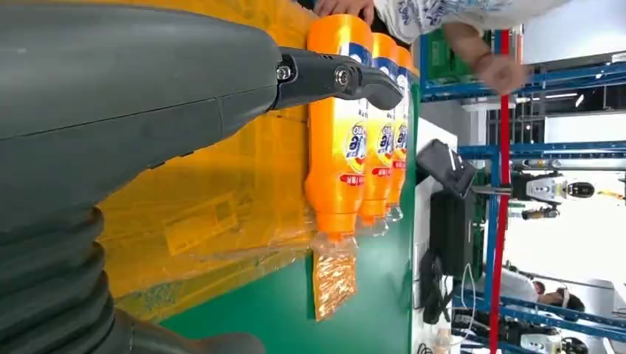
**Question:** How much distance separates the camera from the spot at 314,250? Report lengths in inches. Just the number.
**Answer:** 17.0

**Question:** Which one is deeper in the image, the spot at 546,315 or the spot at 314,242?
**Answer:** spot at 546,315

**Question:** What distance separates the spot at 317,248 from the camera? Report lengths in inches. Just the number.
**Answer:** 16.9

